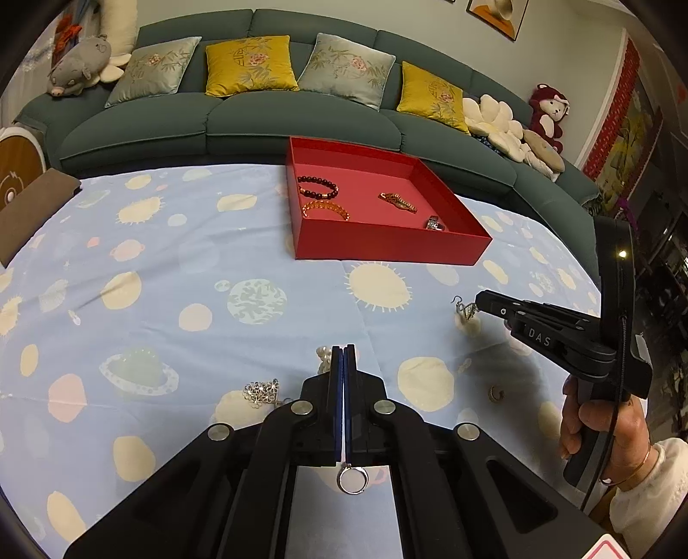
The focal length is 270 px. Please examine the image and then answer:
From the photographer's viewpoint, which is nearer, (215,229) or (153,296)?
(153,296)

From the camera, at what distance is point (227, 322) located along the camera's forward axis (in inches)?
7.69

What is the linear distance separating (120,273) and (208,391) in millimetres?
156

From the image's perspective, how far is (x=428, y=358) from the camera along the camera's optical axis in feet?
0.713

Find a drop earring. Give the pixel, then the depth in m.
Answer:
(467, 314), 0.264 m

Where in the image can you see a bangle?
[495, 393]

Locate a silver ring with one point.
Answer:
(353, 480)

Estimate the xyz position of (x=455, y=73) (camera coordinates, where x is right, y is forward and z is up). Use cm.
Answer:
(69.8, 117.2, 137.1)

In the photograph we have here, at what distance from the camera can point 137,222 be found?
23.8cm

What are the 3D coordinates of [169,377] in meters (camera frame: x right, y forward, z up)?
(-0.125, 0.152, -0.063)

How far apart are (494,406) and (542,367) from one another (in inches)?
4.14

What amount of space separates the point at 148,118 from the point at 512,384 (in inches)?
45.33

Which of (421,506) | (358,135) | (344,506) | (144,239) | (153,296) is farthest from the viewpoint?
(358,135)

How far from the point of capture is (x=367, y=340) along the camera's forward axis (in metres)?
0.216

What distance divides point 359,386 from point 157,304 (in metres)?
0.191

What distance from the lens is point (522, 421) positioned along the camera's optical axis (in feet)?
0.621

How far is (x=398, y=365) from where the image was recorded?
0.207 meters

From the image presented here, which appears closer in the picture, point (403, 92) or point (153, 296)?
point (153, 296)

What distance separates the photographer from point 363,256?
276 mm

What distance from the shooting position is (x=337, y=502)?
12.7cm
